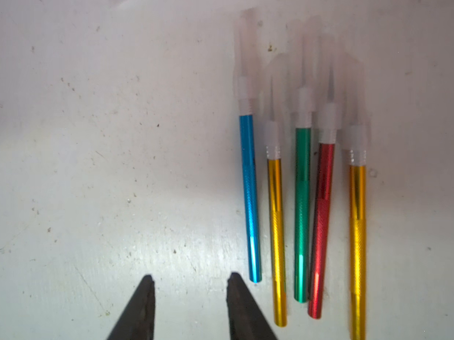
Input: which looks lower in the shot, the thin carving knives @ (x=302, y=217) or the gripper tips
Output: The gripper tips are lower in the shot.
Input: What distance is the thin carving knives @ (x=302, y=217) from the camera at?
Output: It's 139 mm away.
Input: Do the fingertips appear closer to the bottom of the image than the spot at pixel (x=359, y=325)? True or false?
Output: False.
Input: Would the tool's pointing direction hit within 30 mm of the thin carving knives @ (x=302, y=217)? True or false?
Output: False
